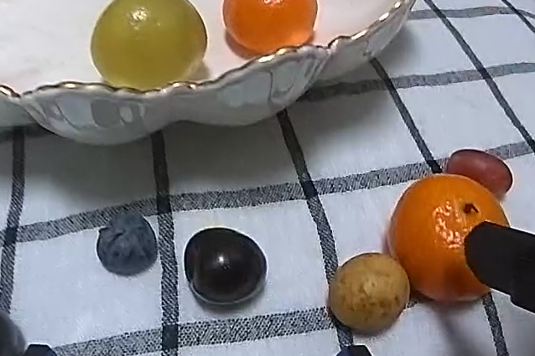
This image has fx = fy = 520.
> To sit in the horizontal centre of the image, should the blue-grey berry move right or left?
right
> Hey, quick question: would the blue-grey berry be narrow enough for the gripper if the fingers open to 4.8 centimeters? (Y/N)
Y
